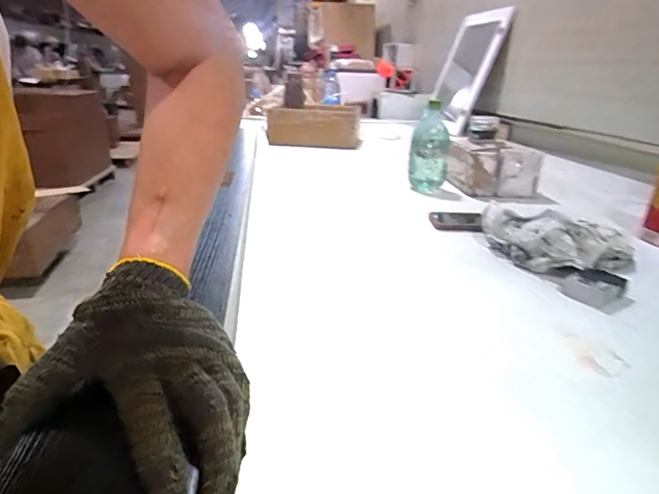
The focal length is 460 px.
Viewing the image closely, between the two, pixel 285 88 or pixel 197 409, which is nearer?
pixel 197 409

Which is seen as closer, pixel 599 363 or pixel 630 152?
pixel 599 363

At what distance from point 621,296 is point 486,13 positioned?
1846 mm

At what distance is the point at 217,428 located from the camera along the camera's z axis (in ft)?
0.798

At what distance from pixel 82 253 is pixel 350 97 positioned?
5.767ft

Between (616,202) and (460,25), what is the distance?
1709 millimetres

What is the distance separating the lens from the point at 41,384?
0.862ft

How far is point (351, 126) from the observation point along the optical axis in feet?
5.233

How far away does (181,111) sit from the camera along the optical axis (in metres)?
0.344

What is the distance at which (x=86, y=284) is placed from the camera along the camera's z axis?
99.24 inches

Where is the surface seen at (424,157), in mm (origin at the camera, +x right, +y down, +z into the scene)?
(218, -206, 1077)

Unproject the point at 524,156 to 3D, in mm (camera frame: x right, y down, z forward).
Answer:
(432, -201, 1037)

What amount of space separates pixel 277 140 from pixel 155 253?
4.508 ft

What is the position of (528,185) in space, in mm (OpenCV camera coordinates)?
(444, -139, 1045)

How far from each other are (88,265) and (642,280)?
2.582 metres

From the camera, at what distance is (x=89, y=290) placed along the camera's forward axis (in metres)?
2.523

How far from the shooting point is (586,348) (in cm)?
48.6

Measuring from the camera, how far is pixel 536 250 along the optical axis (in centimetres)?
68.8

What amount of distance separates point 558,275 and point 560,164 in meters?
1.027

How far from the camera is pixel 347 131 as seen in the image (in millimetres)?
1605

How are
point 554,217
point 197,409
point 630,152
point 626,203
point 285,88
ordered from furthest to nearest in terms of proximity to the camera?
point 285,88 → point 630,152 → point 626,203 → point 554,217 → point 197,409

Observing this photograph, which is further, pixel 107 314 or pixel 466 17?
pixel 466 17

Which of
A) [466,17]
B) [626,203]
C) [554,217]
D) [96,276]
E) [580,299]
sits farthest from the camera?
[96,276]
